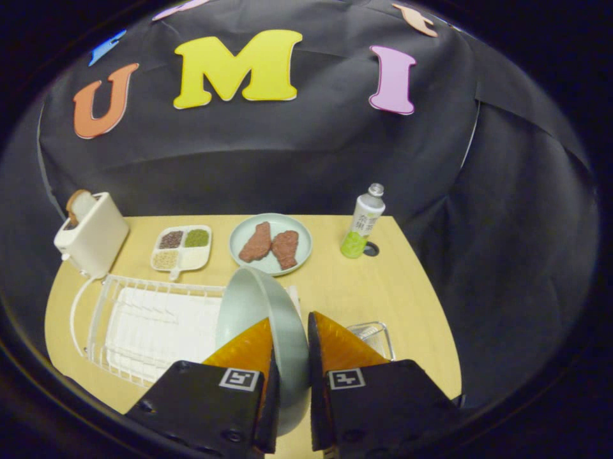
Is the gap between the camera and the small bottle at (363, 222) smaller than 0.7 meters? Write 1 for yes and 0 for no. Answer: 1
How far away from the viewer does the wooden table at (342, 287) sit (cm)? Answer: 44.1 centimeters
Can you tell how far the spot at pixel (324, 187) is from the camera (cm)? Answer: 69.7 centimeters
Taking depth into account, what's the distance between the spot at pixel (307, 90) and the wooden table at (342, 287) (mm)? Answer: 603 millimeters
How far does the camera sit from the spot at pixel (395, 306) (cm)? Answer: 39.9 centimeters
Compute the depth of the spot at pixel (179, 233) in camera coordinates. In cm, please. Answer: 50.8 centimeters
